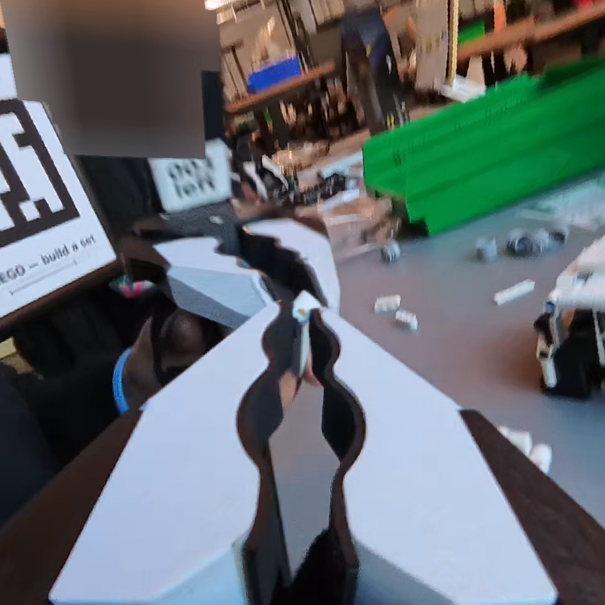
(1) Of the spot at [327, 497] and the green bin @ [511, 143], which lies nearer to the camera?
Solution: spot at [327, 497]
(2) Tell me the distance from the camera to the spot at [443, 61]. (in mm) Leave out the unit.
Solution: 1227
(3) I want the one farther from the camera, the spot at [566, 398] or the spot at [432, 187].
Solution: spot at [432, 187]
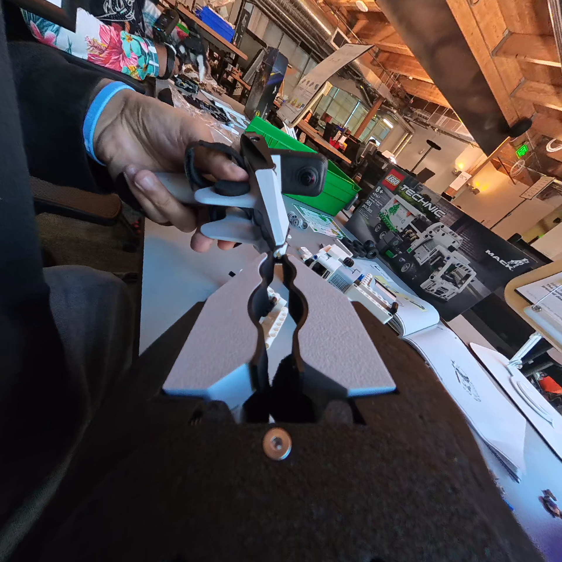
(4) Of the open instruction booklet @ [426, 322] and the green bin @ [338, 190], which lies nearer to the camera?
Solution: open instruction booklet
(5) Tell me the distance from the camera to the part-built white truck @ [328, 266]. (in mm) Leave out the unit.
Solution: 274
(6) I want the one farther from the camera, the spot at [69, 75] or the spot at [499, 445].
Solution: spot at [499, 445]
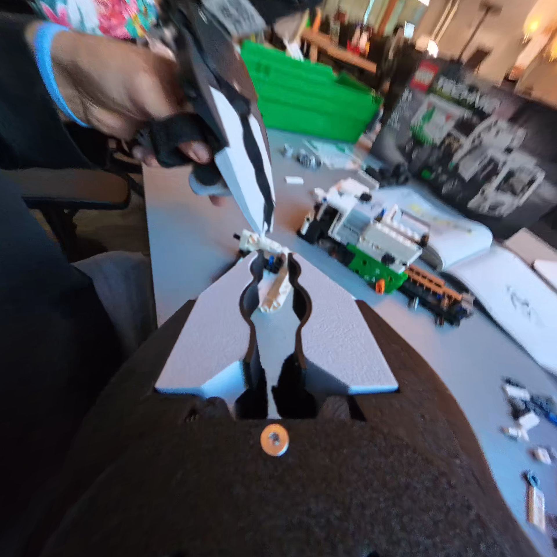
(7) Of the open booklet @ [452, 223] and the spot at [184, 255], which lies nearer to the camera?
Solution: spot at [184, 255]
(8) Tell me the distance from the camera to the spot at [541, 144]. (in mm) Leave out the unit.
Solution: 379
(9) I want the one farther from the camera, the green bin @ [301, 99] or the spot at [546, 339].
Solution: green bin @ [301, 99]
